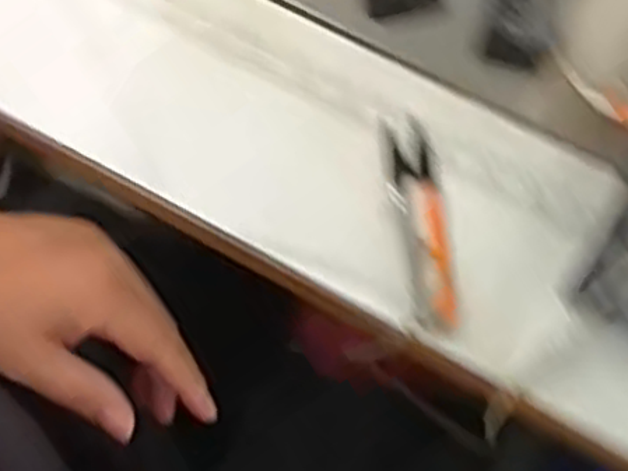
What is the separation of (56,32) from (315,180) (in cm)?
16.2

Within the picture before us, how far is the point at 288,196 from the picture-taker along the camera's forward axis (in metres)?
0.45

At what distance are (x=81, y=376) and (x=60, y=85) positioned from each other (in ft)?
0.54

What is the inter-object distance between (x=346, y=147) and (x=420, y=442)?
650 millimetres

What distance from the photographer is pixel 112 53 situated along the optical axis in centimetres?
47.7

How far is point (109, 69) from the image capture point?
478 mm

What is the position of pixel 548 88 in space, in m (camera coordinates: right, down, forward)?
(0.118, -0.074, 0.463)

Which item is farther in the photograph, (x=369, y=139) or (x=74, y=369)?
(x=369, y=139)

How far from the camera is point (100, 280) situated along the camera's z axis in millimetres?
408

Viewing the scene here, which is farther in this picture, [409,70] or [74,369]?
[409,70]

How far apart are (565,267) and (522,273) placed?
2.1cm

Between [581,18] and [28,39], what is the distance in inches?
11.21

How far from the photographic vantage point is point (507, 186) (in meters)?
0.44

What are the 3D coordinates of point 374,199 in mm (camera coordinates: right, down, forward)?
(29, -18, 439)

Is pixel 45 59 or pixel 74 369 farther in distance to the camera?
pixel 45 59

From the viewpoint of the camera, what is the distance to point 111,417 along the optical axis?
40.7cm

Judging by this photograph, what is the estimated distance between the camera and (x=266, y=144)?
0.46 meters

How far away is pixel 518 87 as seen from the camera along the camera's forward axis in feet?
1.52

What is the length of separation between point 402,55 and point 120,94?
14.9 cm

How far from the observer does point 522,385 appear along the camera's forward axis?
0.41 meters

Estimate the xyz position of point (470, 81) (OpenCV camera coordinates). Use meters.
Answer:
(0.079, -0.078, 0.465)
